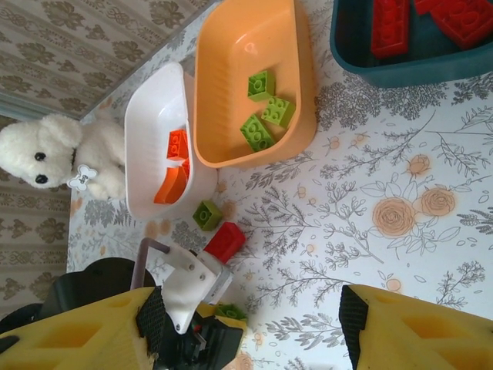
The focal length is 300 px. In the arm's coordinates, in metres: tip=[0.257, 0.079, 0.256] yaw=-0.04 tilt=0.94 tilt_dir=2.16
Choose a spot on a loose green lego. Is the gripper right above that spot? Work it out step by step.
Loose green lego: at (206, 214)
Going straight down, the gripper lands at: (416, 274)
Offset right in the image ≈ -0.254 m
Offset up in the image ≈ 0.084 m
Image right, in the arm's axes = (cos(yaw), sin(yaw)) = (cos(-0.04), sin(-0.04)) = (0.999, -0.040)
Image up, in the arm's axes = (-sin(yaw), cos(yaw)) = (0.040, 0.999)
Move = offset right × image right + offset up × image up = -0.254 × (0.999, -0.040) + 0.084 × (0.040, 0.999) = (-0.250, 0.094) m
Goal = tip + move = (0.257, 0.079) + (-0.250, 0.094) = (0.007, 0.173) m
Distance to move = √((-0.250)² + 0.094²) = 0.267 m
Lined up (within 0.02 m)? 0.267 ≥ 0.02, so no
